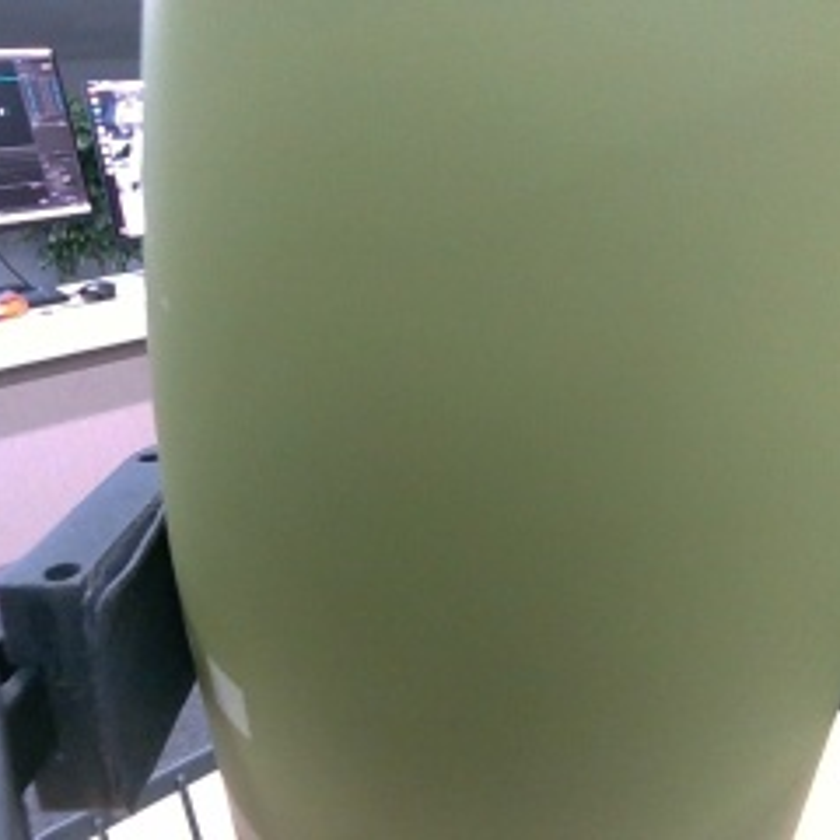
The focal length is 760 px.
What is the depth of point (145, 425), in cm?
146.5
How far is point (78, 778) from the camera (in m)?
0.071
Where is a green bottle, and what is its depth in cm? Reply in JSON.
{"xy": [544, 222], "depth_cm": 4.4}
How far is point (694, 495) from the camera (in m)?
0.051
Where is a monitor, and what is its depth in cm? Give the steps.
Location: (113, 96)
Endpoints: (115, 82), (115, 225)
Apparent size = 225 − 82 = 143 px
Real size ≈ 29.7 cm
Distance from the camera = focal length × real size / apparent size = 760 × 29.7 / 143 = 157.8 cm
